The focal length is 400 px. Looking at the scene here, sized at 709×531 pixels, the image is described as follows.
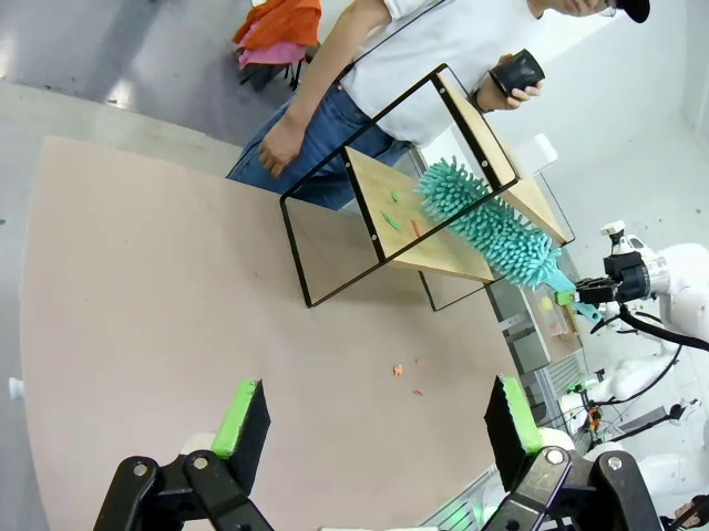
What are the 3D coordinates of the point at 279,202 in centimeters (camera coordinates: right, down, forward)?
(-12.9, -11.9, 68.1)

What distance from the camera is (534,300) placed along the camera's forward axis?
6.751 ft

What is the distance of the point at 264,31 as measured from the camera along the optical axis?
2363 mm

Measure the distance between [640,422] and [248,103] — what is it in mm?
3232

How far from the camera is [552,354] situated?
1.917 meters

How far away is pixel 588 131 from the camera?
269.0 centimetres

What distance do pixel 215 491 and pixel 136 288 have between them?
398 mm

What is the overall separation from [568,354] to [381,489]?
204.6cm

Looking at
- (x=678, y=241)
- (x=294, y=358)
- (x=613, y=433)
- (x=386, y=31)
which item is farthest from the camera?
(x=678, y=241)

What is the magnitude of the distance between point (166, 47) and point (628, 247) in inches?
103.64

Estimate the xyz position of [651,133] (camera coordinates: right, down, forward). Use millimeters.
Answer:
(2790, -1297, 2869)

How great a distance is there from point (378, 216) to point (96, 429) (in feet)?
1.464

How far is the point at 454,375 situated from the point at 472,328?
215 mm

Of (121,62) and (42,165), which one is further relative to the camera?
(121,62)

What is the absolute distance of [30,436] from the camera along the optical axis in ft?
0.837

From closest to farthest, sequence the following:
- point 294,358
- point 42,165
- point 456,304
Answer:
point 42,165
point 294,358
point 456,304

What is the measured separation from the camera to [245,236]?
586 millimetres

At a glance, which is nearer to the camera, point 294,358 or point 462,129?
point 462,129

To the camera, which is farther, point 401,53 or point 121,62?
point 121,62

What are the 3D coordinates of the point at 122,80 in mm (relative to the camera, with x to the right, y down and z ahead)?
(-1219, -1006, 1693)

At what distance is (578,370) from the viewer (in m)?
2.553

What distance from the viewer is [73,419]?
297 mm

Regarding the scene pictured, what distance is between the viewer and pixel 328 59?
66.1cm
